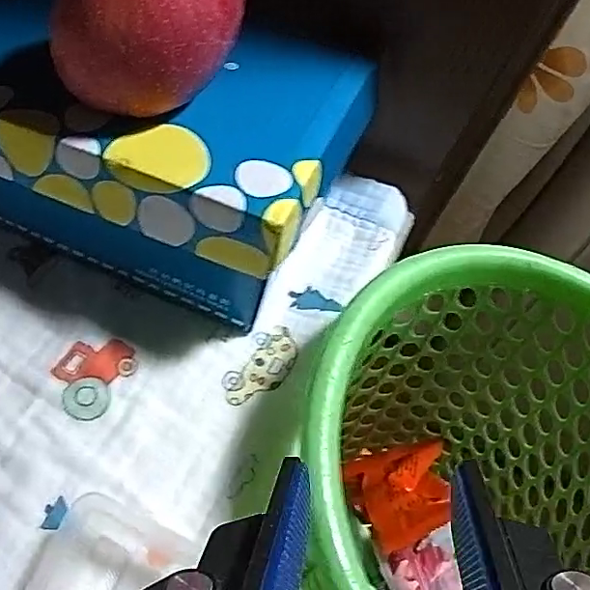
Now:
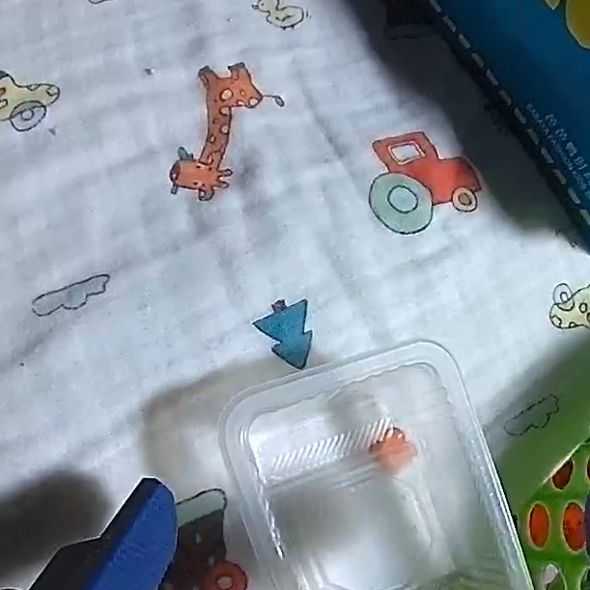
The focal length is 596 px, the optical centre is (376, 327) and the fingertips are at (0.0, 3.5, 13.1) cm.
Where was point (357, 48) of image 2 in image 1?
[16, 310]
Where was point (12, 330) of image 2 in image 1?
out of view
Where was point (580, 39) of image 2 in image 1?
[118, 222]
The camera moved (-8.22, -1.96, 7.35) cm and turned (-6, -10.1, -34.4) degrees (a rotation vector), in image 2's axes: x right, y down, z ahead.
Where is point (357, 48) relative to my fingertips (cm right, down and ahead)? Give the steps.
Same point in image 1: (16, 310)
Lens distortion: too large to triangulate
Depth: about 19.6 cm
Right of the camera: about -0.7 cm
Down from the camera: about -9.9 cm
From the fingertips = (right, down, depth) - fingertips = (-0.7, -9.9, 19.6) - (0.0, 3.5, 13.1) = (-0.7, -13.4, 6.5) cm
Between the fingers? no
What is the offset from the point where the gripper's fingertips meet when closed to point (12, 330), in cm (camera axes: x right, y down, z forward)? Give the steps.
Same point in image 1: out of view, so can't triangulate
Depth: about 12.9 cm
Right of the camera: about -9.1 cm
Down from the camera: about 0.1 cm
From the fingertips = (right, down, depth) - fingertips = (-9.1, 0.1, 12.9) - (0.0, 3.5, 13.1) = (-9.1, -3.4, -0.2) cm
Between the fingers? no
